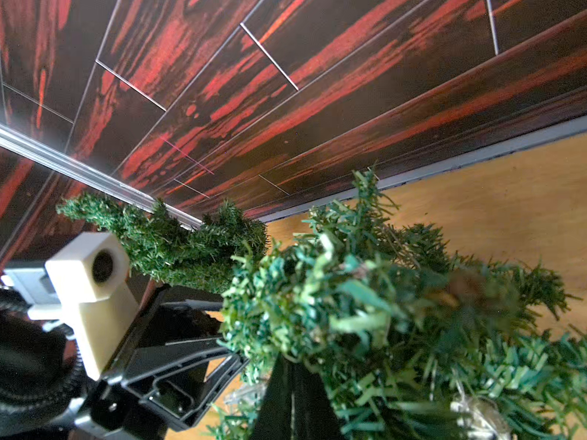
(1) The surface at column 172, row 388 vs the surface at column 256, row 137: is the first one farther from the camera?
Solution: Nope.
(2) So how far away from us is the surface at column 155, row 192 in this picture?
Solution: 789 millimeters.
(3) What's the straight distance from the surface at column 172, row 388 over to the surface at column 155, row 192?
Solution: 741 millimeters.
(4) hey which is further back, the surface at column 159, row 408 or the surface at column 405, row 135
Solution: The surface at column 405, row 135.
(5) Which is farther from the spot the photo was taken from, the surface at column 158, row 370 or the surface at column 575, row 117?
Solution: The surface at column 575, row 117.
